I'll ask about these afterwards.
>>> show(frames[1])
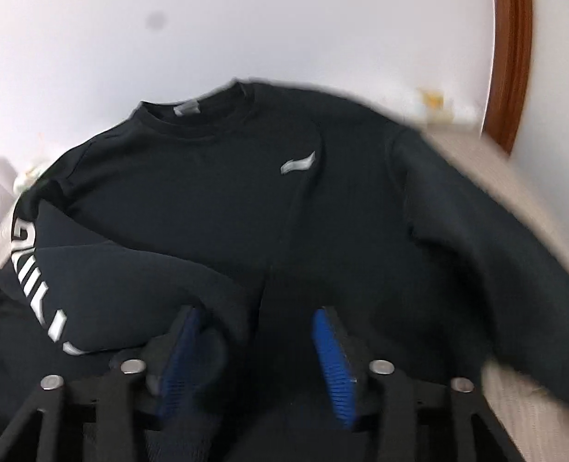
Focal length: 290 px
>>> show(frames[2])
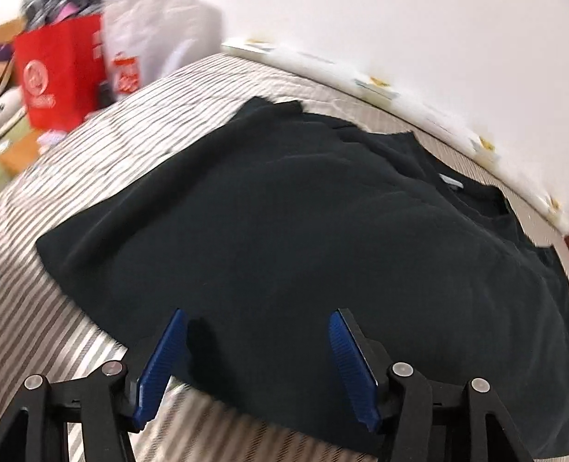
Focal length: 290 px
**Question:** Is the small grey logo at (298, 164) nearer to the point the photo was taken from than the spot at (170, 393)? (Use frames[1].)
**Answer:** No

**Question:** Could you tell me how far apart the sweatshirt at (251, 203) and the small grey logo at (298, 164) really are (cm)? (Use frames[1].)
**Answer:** 7.6cm

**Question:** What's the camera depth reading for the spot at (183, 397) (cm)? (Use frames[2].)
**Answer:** Approximately 14.2cm.

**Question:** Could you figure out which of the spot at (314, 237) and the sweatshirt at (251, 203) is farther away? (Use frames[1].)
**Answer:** The sweatshirt at (251, 203), by depth.

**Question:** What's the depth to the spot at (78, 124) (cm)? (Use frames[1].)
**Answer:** That's 38.5cm.

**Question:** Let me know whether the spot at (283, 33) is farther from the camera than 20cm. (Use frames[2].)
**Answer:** Yes

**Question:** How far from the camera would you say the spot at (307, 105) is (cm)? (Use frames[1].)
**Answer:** I'd say 35.8cm.

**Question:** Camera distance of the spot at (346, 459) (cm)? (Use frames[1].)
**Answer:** About 11.8cm from the camera.

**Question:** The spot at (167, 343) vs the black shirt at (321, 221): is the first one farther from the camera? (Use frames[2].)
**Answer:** No

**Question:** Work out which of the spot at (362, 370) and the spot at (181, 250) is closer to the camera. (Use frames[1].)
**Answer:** the spot at (362, 370)

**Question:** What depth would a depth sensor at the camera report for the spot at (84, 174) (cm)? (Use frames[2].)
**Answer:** The depth is 23.3cm.

